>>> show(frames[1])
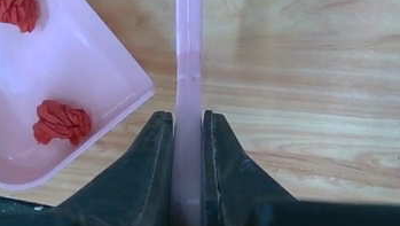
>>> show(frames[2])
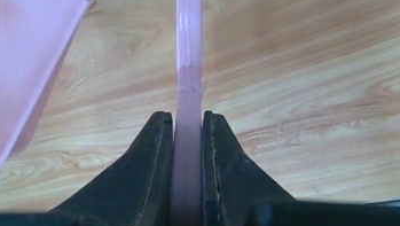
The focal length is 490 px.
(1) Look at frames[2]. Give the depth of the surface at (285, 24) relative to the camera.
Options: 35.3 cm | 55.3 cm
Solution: 35.3 cm
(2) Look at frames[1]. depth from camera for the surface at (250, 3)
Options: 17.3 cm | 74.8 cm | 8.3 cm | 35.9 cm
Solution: 35.9 cm
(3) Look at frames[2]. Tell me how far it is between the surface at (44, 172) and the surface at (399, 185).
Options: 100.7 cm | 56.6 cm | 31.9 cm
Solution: 31.9 cm
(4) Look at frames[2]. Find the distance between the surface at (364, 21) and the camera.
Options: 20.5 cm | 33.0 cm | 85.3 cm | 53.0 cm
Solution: 33.0 cm
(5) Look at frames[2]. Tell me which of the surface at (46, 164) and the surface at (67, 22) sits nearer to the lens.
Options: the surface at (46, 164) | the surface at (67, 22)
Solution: the surface at (67, 22)
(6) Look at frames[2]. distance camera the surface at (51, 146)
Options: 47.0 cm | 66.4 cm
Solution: 47.0 cm
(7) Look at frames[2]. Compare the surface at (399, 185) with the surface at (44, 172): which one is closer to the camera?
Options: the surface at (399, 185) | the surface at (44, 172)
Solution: the surface at (399, 185)
